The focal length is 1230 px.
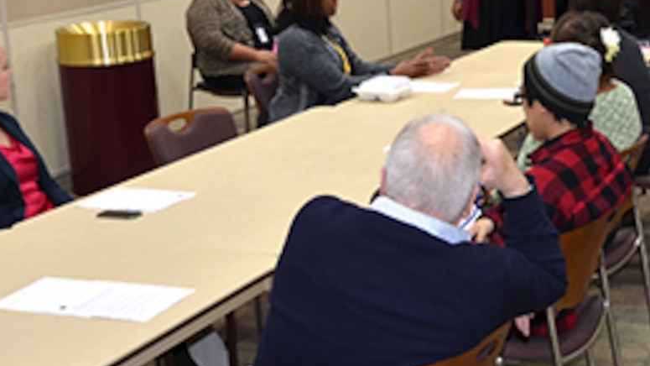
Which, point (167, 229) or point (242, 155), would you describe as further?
point (242, 155)

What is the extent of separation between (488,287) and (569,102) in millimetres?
1087

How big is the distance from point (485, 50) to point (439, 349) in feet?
12.7

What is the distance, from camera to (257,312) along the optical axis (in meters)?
4.38

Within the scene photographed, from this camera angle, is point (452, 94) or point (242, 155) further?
point (452, 94)

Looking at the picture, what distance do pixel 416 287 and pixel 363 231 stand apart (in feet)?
0.46

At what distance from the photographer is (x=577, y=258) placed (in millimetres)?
2977

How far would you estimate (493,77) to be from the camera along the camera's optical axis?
16.9 ft

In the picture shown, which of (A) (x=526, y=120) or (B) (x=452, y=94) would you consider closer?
(A) (x=526, y=120)

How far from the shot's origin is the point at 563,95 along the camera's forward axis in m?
3.17

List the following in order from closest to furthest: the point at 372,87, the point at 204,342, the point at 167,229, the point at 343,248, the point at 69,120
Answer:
the point at 343,248 → the point at 167,229 → the point at 204,342 → the point at 372,87 → the point at 69,120

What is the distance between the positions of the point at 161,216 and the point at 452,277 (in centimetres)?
133

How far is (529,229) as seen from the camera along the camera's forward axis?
2.61 meters

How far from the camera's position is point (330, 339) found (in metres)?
2.20

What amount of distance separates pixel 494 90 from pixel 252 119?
3.34m

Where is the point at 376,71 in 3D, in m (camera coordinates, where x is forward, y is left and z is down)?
(5.54, -0.23, -0.50)

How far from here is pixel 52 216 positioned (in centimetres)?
342

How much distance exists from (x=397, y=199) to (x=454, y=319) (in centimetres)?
27

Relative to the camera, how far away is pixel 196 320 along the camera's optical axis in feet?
8.50

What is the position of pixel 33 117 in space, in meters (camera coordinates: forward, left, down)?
(6.46, 1.46, -0.33)

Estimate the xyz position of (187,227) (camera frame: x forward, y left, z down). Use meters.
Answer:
(3.21, 0.35, 0.12)

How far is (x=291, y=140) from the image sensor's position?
4.21 meters

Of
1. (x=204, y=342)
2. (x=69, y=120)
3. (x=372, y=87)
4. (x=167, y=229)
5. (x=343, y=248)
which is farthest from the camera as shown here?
(x=69, y=120)
